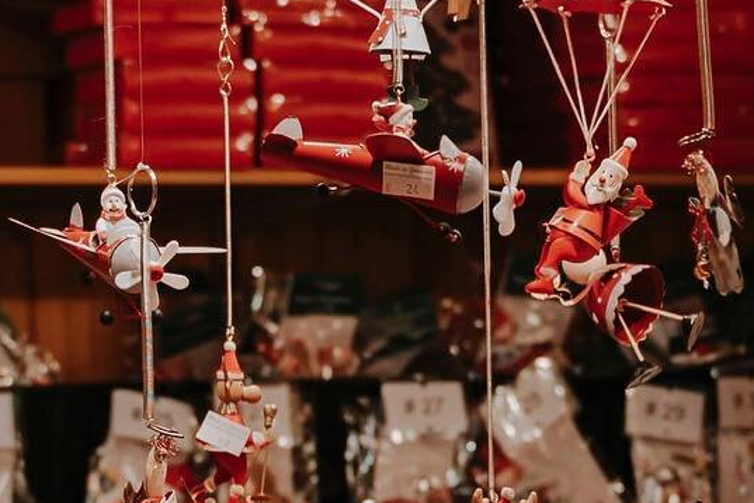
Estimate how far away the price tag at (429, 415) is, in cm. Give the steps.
Edges: (382, 411), (467, 411)
Actual size ~ 15.2 cm
Apparent size = 467 - 382 = 85 px
Focal length ~ 2450 px
Depth = focal length * actual size / apparent size = 2450 * 15.2 / 85 = 438.1 cm
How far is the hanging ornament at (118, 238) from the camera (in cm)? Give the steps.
Edges: (14, 224), (222, 254)
Actual size ~ 26.3 cm
Apparent size = sqrt((222 - 14)**2 + (254 - 224)**2) = 210 px
Depth = focal length * actual size / apparent size = 2450 * 26.3 / 210 = 306.8 cm
